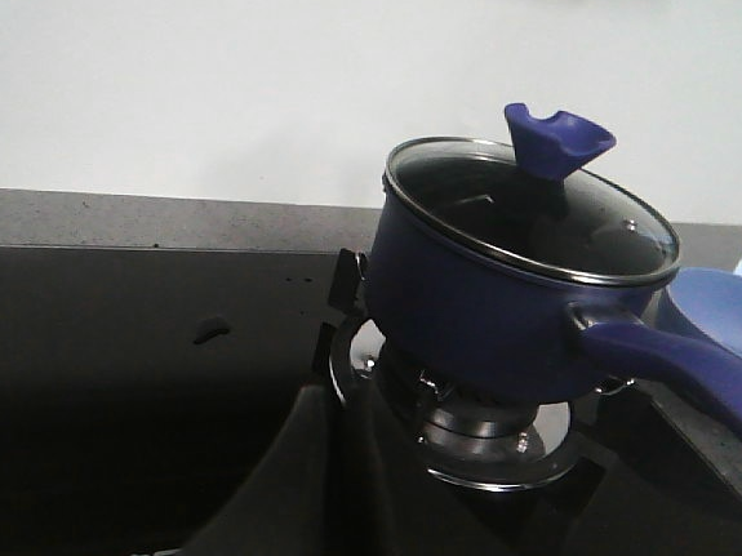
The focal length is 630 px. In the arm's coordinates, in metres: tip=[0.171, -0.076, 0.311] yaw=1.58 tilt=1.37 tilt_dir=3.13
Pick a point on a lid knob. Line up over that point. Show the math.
Lid knob: at (559, 142)
Where the gripper would land: below the image
Error right in the image ≈ 0.115 m
Error up in the image ≈ 0.220 m
Image right, in the arm's axes = (cos(yaw), sin(yaw)) = (cos(1.58), sin(1.58)) = (-0.009, 1.000)
Image up, in the arm's axes = (-sin(yaw), cos(yaw)) = (-1.000, -0.009)
Move = error right * image right + error up * image up = 0.115 * (-0.009, 1.000) + 0.220 * (-1.000, -0.009) = (-0.221, 0.113) m
Target = tip + move = (0.171, -0.076) + (-0.221, 0.113) = (-0.050, 0.037) m
Distance to move = sqrt((-0.221)^2 + 0.113^2) = 0.248 m
Already lined up (within 0.02 m)? 0.248 >= 0.02, so no
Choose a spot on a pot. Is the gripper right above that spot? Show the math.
Pot: at (496, 303)
Where the gripper would land: below the image
Error right in the image ≈ 0.092 m
Error up in the image ≈ 0.164 m
Image right, in the arm's axes = (cos(yaw), sin(yaw)) = (cos(1.58), sin(1.58)) = (-0.009, 1.000)
Image up, in the arm's axes = (-sin(yaw), cos(yaw)) = (-1.000, -0.009)
Move = error right * image right + error up * image up = 0.092 * (-0.009, 1.000) + 0.164 * (-1.000, -0.009) = (-0.165, 0.091) m
Target = tip + move = (0.171, -0.076) + (-0.165, 0.091) = (0.006, 0.015) m
Distance to move = sqrt((-0.165)^2 + 0.091^2) = 0.188 m
Lined up (within 0.02 m)? 0.188 >= 0.02, so no
